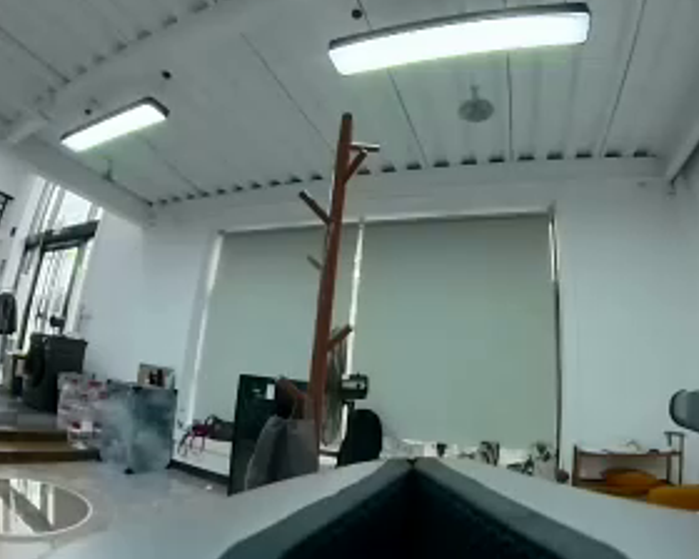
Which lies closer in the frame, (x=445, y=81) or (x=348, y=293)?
(x=445, y=81)

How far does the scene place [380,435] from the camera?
288.5 centimetres

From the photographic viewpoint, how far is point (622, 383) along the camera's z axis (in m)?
2.243

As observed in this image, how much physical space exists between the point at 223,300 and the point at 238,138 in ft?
5.681

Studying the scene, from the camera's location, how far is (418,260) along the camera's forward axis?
10.865 ft

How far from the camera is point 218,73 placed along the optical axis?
2332 millimetres

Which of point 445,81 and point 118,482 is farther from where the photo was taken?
point 118,482

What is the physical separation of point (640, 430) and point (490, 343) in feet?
4.338

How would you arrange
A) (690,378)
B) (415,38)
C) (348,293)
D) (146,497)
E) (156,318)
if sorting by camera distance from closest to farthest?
(415,38) < (690,378) < (146,497) < (348,293) < (156,318)

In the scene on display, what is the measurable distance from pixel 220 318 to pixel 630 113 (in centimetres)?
409.7

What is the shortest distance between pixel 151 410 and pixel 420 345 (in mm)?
2557

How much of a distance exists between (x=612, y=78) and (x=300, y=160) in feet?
8.368

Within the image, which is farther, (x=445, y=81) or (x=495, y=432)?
(x=495, y=432)

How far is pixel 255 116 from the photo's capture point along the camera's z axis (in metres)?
2.744

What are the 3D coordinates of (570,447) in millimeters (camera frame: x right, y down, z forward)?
(1560, 1239, 2290)

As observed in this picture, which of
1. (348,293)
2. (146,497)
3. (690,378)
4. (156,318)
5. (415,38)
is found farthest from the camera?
(156,318)

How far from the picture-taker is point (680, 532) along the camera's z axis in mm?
53

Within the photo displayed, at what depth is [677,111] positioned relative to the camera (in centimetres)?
187.0

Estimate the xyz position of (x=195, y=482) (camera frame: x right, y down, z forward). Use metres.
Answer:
(-1.420, 1.812, 3.111)

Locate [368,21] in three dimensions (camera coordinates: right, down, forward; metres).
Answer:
(0.065, -1.400, 1.809)

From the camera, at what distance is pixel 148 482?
9.507ft

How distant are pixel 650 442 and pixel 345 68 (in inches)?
121.73

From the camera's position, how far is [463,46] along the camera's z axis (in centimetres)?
147.9
